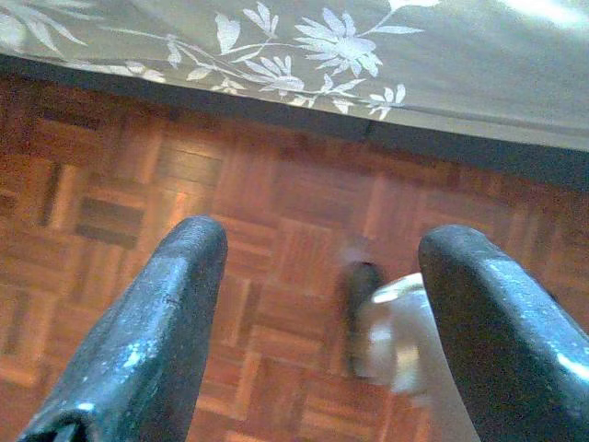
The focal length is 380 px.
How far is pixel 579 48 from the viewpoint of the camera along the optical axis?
28.3cm

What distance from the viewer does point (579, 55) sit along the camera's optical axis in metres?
0.289

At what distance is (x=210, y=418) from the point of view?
700 mm

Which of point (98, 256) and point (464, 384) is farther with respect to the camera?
point (98, 256)

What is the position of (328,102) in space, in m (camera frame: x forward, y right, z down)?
(0.461, 0.040, -0.147)

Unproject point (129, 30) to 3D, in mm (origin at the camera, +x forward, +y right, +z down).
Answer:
(393, -179, -203)

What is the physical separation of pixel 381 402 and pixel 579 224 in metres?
0.469

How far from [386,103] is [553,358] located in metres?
0.410

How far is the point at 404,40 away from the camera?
0.319 m

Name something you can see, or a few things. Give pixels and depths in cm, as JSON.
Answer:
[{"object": "flowered bed skirt", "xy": [304, 47], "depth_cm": 36.0}]

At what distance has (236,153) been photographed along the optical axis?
0.694m

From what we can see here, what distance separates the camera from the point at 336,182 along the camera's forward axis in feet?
2.213

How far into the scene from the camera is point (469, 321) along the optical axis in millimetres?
76

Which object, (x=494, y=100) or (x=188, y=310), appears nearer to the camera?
(x=188, y=310)

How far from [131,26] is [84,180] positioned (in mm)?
445

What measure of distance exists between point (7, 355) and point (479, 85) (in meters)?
0.950

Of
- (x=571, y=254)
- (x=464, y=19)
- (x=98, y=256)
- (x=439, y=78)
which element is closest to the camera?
(x=464, y=19)

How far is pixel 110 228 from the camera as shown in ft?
2.362
